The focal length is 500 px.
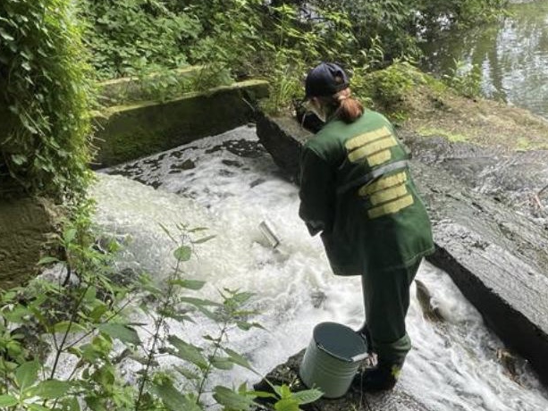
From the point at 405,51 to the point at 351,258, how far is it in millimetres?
8097

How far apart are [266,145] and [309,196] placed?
338 centimetres

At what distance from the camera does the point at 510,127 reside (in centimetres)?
731

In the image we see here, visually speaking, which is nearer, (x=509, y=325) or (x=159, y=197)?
(x=509, y=325)

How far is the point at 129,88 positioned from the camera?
19.4 ft

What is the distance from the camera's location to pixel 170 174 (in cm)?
577

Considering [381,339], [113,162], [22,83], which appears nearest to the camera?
[22,83]

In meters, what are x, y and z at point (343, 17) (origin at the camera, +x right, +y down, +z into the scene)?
(1.06, -3.03, 9.05)

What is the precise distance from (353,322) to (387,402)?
901 mm

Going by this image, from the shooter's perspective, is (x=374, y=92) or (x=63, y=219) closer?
(x=63, y=219)

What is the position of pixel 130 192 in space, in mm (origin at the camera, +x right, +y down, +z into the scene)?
(-1429, -120, 4831)

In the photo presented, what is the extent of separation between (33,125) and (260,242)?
259 cm

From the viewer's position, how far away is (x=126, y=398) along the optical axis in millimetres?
1816

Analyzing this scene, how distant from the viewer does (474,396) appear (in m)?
3.44

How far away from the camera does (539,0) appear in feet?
54.5

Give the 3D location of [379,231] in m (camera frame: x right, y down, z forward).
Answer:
(0.55, 0.16, 2.86)

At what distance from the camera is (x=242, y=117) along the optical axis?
22.6 feet

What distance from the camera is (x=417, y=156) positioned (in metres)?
6.50

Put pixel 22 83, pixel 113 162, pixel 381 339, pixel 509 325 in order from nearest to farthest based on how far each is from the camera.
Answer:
pixel 22 83 → pixel 381 339 → pixel 509 325 → pixel 113 162

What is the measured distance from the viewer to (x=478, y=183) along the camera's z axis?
19.8 ft

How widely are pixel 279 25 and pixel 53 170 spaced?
19.6 ft

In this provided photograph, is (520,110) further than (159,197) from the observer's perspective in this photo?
Yes

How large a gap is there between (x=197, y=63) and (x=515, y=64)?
6930 mm
